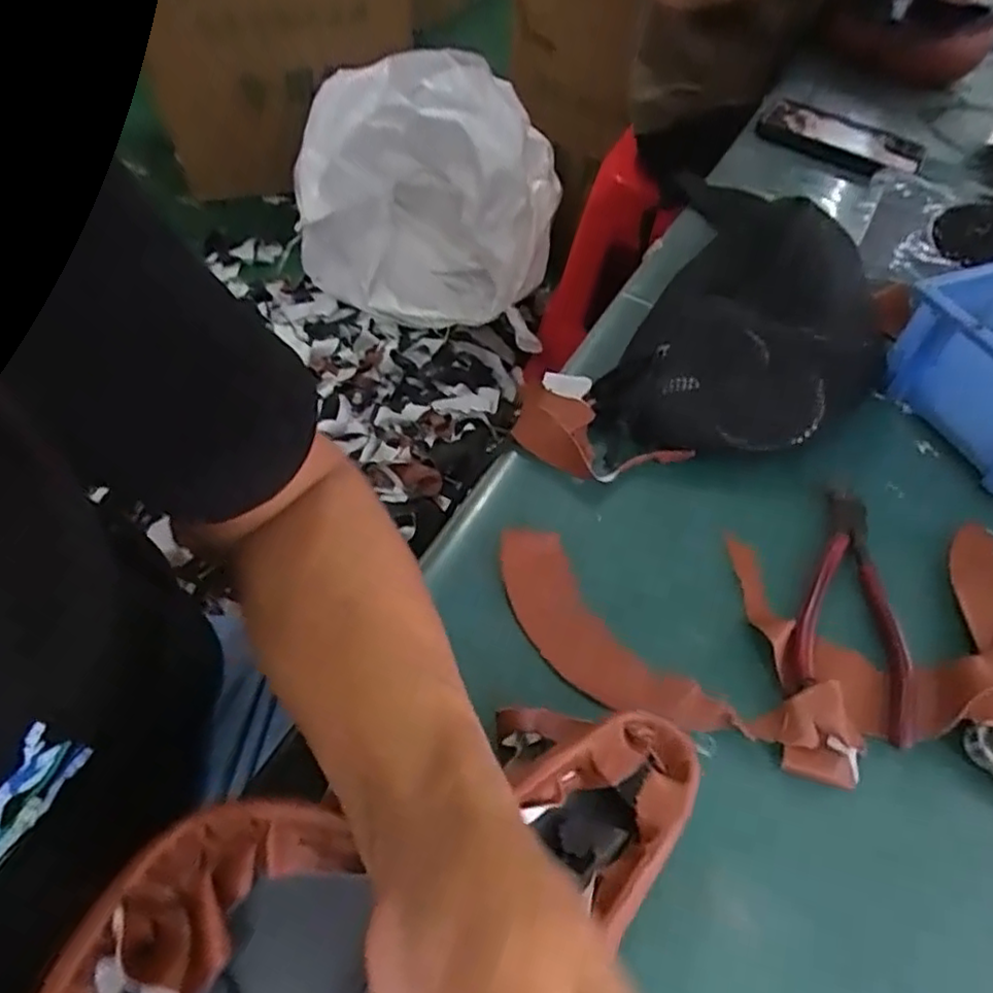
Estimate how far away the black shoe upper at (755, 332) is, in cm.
46.3
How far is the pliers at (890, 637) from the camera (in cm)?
36.5
